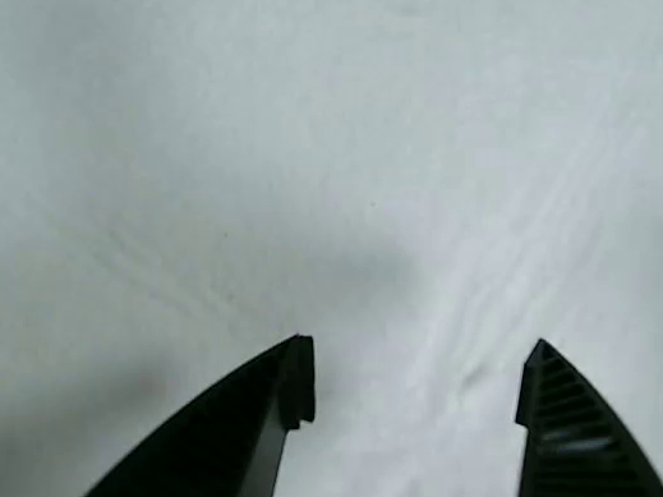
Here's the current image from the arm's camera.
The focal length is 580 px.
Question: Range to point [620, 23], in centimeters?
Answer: 20.7

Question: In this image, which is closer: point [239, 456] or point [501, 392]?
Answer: point [239, 456]

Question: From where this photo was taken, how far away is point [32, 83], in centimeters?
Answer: 18.9

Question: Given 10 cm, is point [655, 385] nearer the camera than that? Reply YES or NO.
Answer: NO.

